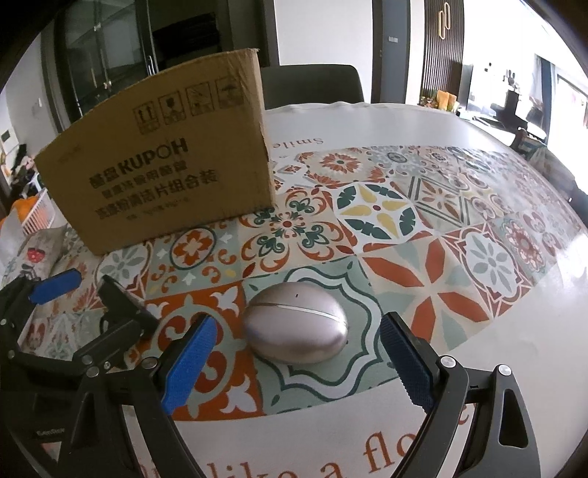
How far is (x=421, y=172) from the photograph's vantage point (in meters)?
0.260

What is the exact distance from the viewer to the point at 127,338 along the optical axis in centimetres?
10.2

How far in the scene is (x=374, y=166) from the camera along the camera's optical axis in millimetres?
270

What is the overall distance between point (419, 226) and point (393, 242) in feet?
0.133

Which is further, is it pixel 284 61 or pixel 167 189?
pixel 284 61

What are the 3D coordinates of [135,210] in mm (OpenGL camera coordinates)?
(-153, 41, -171)

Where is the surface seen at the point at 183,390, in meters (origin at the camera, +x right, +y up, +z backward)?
(-0.044, -0.053, -0.068)

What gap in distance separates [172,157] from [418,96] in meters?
2.874

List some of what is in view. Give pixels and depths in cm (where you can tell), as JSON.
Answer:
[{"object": "silver egg-shaped case", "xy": [296, 327], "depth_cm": 11.6}, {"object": "desk", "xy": [515, 331]}]

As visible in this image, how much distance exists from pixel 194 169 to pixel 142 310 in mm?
116

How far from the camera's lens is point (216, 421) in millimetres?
104

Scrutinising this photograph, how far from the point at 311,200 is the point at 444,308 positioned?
159 mm

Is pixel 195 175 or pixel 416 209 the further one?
pixel 416 209

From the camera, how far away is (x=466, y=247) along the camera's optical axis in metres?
0.175

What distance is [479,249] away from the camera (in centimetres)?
17.3

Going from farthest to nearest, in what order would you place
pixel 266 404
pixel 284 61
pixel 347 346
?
pixel 284 61 → pixel 347 346 → pixel 266 404

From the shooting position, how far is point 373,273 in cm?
16.6

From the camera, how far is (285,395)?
0.378ft
